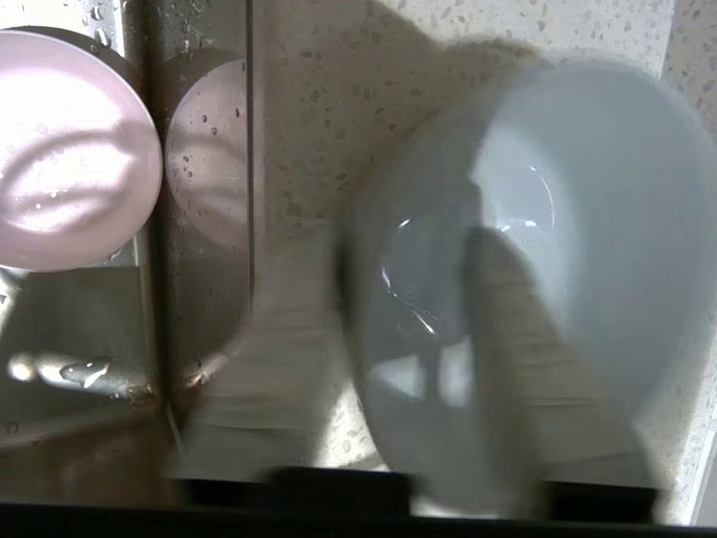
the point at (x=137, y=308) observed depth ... 33.1 cm
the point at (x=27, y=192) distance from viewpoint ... 28.6 cm
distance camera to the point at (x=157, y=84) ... 27.8 cm
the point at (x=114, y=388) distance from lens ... 33.4 cm
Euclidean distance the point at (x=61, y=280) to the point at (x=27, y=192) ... 5.9 cm
